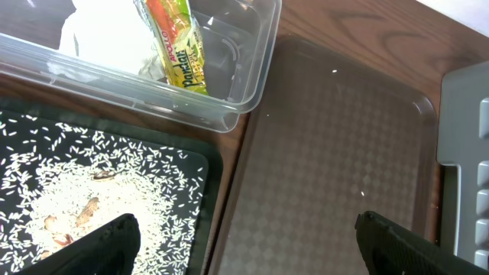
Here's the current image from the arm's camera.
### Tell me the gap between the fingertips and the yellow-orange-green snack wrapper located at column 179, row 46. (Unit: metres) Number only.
0.235

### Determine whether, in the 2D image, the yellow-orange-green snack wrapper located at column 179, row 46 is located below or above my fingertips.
above

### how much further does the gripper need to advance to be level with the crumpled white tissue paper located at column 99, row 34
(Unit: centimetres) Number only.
21.9

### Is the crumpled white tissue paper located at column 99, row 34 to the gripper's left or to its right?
left

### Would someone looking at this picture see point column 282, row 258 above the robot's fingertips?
no

